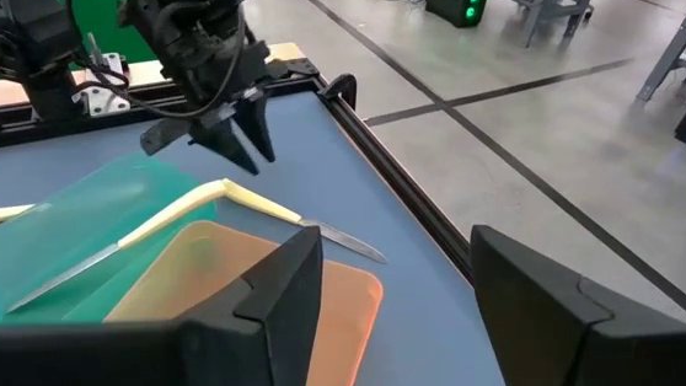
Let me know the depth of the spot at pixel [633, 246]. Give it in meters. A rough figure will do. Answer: 1.61 m
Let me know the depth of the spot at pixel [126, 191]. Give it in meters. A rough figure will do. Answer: 0.45 m
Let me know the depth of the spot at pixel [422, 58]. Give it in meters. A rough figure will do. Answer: 2.82 m
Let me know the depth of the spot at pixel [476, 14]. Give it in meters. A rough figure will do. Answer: 3.32 m
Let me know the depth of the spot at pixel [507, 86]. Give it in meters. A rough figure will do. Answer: 2.58 m
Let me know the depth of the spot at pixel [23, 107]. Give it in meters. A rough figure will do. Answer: 0.56 m
